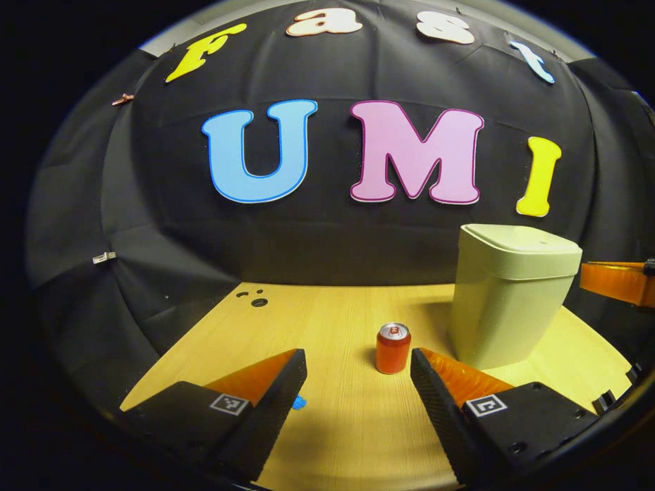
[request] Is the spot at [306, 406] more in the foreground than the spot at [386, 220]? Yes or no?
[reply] Yes
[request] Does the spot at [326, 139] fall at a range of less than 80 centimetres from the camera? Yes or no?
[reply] Yes
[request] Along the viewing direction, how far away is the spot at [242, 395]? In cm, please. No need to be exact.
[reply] 9
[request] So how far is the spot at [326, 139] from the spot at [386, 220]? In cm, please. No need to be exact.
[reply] 30
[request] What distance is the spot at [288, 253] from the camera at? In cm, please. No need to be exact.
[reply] 69
